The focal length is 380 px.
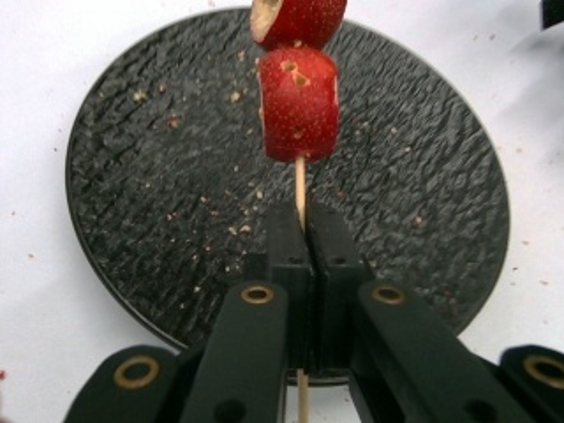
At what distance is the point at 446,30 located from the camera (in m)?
0.289

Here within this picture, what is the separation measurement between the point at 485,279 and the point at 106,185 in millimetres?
168

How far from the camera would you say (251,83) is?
21.4 cm

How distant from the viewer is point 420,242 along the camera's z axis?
0.182 m

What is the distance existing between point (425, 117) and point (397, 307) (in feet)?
0.572

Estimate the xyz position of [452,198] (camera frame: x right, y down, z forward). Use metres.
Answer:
(0.084, -0.007, 0.194)

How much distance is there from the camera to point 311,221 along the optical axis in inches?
3.84

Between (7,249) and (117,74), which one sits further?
(117,74)

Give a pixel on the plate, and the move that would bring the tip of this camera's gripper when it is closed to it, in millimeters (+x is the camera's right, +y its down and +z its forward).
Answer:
(152, 219), offset (-59, -4, 48)

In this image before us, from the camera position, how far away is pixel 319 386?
0.155 meters

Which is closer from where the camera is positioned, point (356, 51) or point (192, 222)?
point (192, 222)

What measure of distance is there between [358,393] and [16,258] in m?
0.154

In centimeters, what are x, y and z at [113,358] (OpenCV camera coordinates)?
(-2.6, 2.3, 5.8)

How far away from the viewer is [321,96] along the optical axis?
0.308 feet

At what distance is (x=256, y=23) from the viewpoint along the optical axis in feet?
0.343

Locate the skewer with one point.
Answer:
(298,187)

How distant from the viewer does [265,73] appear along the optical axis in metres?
0.095

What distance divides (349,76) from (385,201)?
83 millimetres
